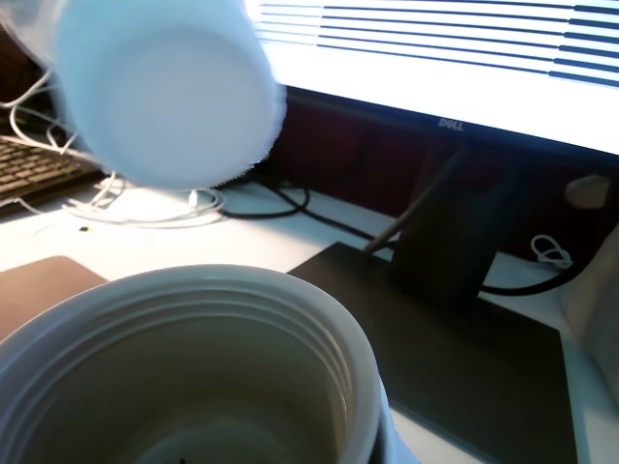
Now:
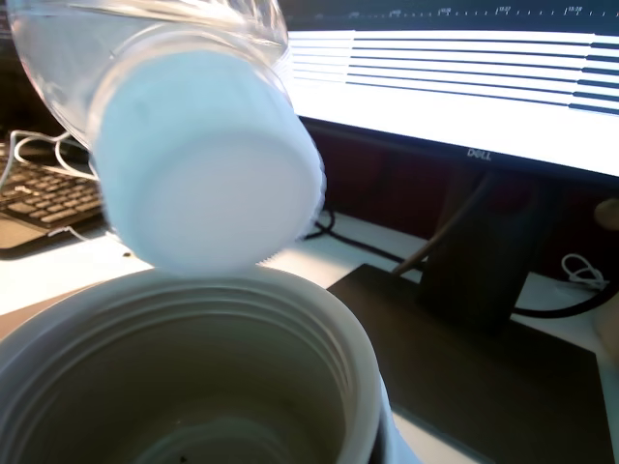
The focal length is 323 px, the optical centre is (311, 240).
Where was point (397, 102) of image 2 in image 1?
[368, 68]
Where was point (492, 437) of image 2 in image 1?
[454, 412]
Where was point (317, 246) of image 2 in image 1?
[291, 223]
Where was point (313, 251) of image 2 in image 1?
[287, 229]
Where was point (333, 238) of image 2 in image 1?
[307, 216]
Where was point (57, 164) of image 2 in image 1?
[12, 133]
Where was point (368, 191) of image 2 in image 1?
[345, 169]
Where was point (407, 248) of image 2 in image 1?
[379, 227]
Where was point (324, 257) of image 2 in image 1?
[296, 235]
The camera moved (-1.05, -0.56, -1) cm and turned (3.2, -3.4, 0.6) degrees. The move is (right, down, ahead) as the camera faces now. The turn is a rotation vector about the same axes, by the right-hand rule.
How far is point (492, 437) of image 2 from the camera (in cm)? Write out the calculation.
Match in image 1: (454, 412)
Lens distortion: small
Without the rotation = (454, 412) rotated by (-3.2, 3.4, -0.6) degrees = (485, 440)
Disparity in x = 485 - 492 = -7 px, too small to triangulate
Depth ≈ 18.4 cm
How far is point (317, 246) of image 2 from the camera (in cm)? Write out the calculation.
Match in image 1: (291, 223)
Lens distortion: small
Without the rotation = (291, 223) rotated by (-3.2, 3.4, -0.6) degrees = (310, 241)
Disparity in x = 310 - 317 = -7 px, too small to triangulate
Depth ≈ 43.0 cm
